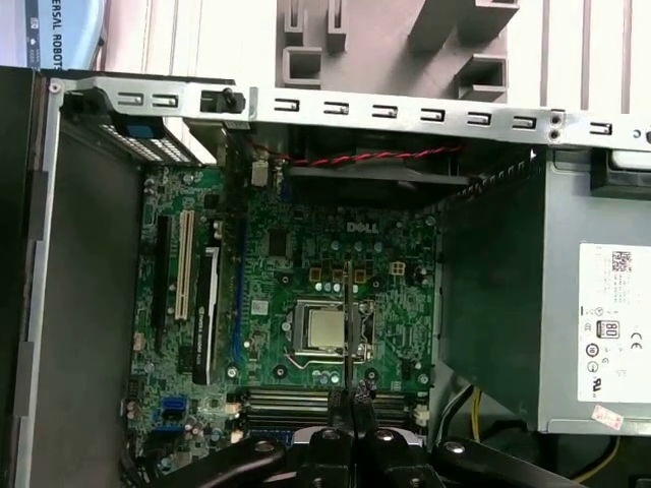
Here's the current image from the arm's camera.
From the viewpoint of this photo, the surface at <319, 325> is 0.32 m away.
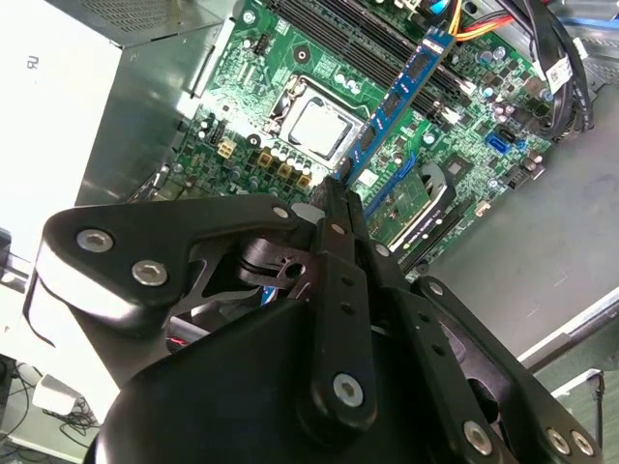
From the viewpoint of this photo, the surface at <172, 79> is 0.23 m away.
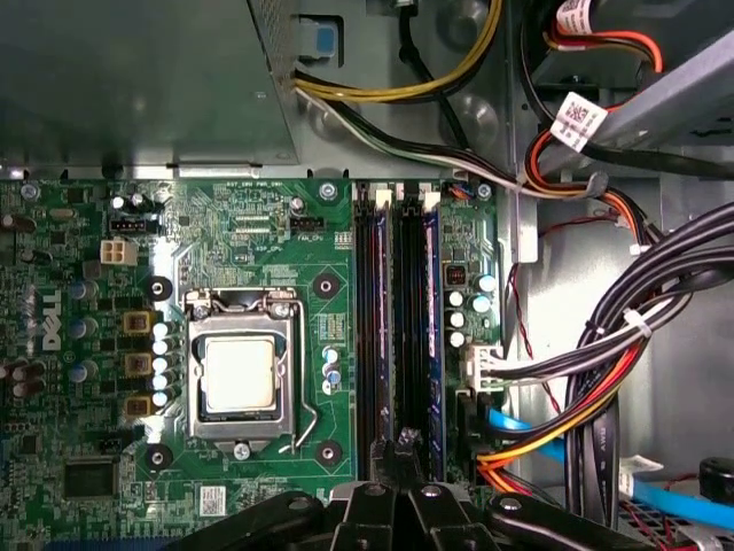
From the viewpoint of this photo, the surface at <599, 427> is 0.16 m away.
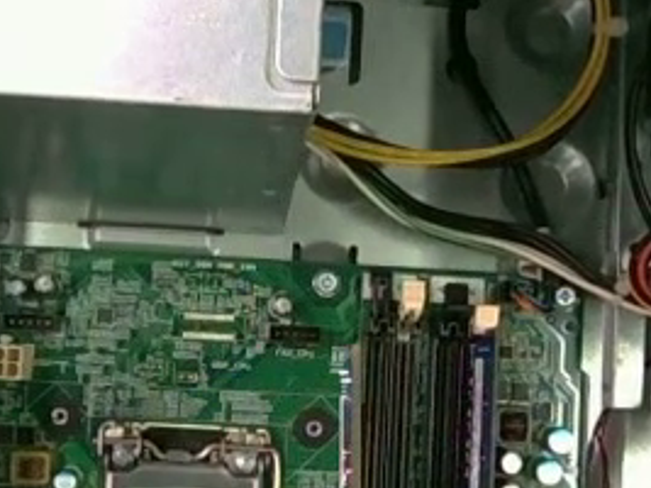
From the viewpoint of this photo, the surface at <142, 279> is 0.29 m away.
